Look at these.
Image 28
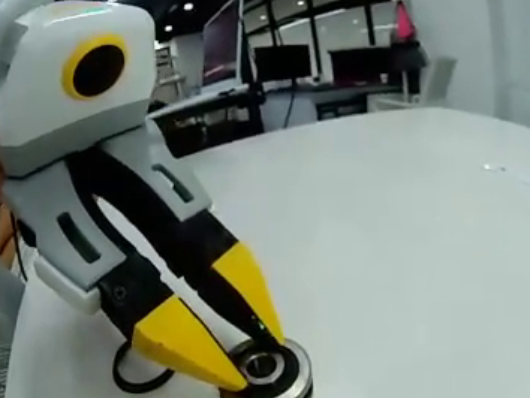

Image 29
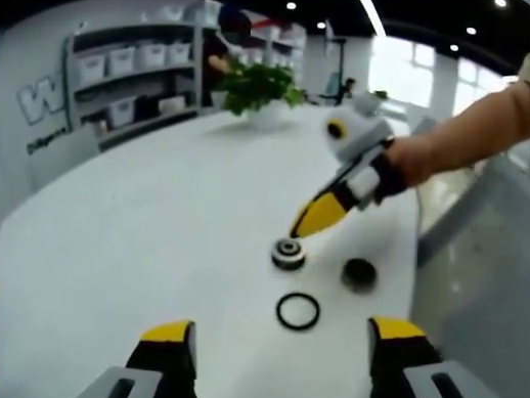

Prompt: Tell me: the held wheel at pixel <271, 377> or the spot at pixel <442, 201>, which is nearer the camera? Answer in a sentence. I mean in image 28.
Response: It's the held wheel at pixel <271, 377>.

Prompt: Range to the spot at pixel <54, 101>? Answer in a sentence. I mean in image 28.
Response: It's about 8.1 cm away.

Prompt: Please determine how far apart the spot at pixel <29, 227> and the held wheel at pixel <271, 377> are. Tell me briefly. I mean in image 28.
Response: Looks like 11.3 cm.

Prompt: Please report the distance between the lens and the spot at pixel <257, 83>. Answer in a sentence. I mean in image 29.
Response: The camera is 73.2 cm from the spot at pixel <257, 83>.

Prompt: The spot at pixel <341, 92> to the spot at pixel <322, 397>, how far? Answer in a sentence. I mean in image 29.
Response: I'd say 226.0 cm.

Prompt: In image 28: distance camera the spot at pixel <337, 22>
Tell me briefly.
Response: Close to 335.1 cm.

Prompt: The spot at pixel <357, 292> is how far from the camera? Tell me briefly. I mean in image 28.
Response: 18.4 cm.

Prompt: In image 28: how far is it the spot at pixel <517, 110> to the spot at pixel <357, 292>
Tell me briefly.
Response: 224.1 cm

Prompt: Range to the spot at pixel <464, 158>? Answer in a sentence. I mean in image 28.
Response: It's 41.3 cm away.

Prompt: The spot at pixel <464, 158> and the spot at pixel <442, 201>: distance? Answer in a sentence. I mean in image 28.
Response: They're about 18.7 cm apart.

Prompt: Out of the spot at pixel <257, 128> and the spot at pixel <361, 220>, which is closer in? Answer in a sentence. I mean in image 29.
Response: Pretty sure it's the spot at pixel <361, 220>.

